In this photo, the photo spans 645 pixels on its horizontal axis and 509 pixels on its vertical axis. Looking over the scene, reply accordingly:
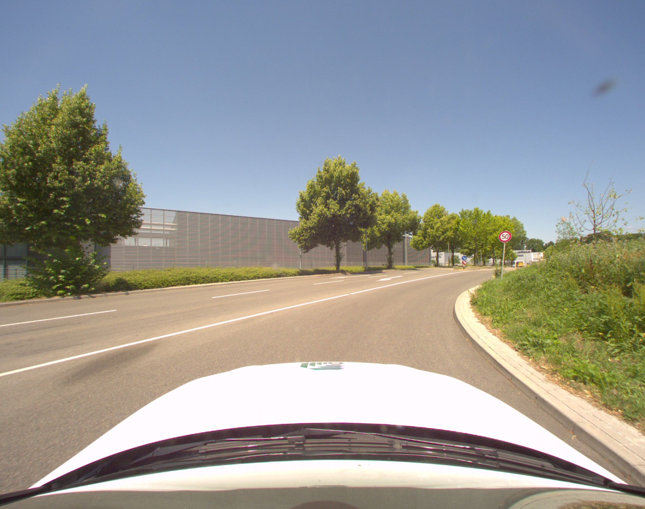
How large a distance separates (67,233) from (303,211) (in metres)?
15.2

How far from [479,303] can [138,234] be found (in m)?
14.8

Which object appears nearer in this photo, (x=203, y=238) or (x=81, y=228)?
(x=81, y=228)

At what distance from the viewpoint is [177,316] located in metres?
7.08

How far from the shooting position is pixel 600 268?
7.21 meters

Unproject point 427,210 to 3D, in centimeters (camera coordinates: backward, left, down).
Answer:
(-4338, -1699, -709)

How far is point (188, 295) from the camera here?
35.3 ft

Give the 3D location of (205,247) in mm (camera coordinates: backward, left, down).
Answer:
(-32574, 14516, -856)

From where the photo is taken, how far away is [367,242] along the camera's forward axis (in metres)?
27.2

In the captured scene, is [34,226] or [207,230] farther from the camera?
[207,230]

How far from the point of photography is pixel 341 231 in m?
23.9

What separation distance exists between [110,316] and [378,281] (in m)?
13.0

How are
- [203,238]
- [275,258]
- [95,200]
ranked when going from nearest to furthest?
[95,200]
[203,238]
[275,258]

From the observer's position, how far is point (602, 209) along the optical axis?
10.5 metres

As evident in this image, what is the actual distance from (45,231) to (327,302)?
11628 millimetres

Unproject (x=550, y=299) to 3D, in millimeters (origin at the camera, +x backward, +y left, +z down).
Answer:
(-5944, -5060, 995)

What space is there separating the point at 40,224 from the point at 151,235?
22.3m

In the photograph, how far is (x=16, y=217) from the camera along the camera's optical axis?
30.6 feet

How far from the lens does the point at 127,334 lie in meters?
5.38

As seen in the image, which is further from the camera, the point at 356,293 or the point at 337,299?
the point at 356,293

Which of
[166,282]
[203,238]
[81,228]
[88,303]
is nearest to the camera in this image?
[88,303]

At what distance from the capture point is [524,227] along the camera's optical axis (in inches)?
2212

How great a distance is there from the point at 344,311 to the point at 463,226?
35584mm
